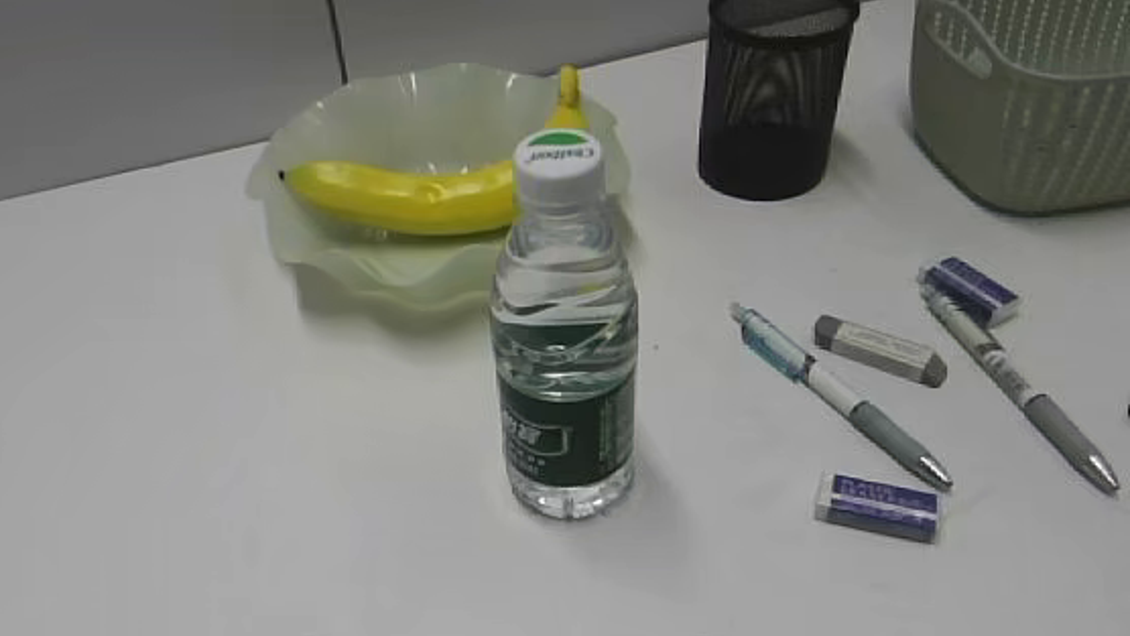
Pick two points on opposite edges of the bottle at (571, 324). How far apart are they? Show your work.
Real size ≈ 5.4 cm
Edges: (490, 324), (637, 324)
Size in the image = 637 - 490 = 147 px
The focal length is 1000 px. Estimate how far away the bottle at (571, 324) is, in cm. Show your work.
Depth = focal length × real size / size in the image = 1000 × 5.4 / 147 = 36.7 cm
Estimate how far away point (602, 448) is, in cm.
40.1
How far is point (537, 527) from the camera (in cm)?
44.0
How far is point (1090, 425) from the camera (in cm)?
45.4
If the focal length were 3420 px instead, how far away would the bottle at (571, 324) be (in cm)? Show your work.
Depth = focal length × real size / size in the image = 3420 × 5.4 / 147 = 125.6 cm
